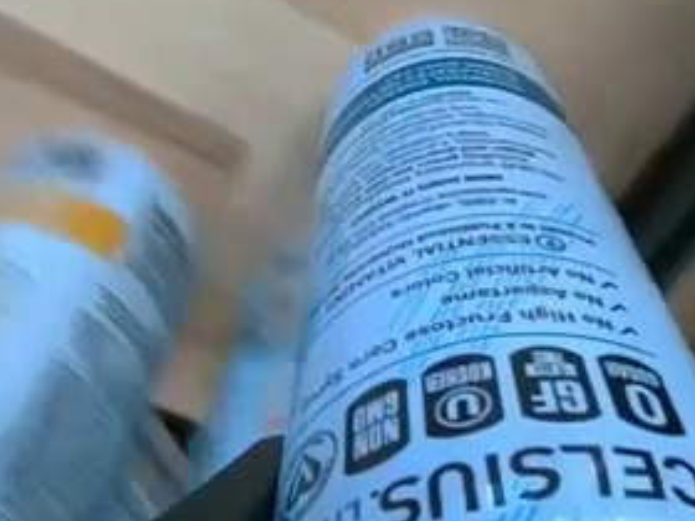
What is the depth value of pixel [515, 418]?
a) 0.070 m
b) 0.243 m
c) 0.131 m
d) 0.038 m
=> a
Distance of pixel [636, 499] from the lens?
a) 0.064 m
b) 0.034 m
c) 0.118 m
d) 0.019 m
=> a
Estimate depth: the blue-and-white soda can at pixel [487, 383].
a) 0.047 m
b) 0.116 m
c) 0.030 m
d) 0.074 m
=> d
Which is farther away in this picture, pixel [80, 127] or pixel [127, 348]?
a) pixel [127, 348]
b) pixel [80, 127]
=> b
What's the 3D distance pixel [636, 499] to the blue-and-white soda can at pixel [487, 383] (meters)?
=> 0.017 m.
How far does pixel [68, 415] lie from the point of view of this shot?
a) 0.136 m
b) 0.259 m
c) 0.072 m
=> a
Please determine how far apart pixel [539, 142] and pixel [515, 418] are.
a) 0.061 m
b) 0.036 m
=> a
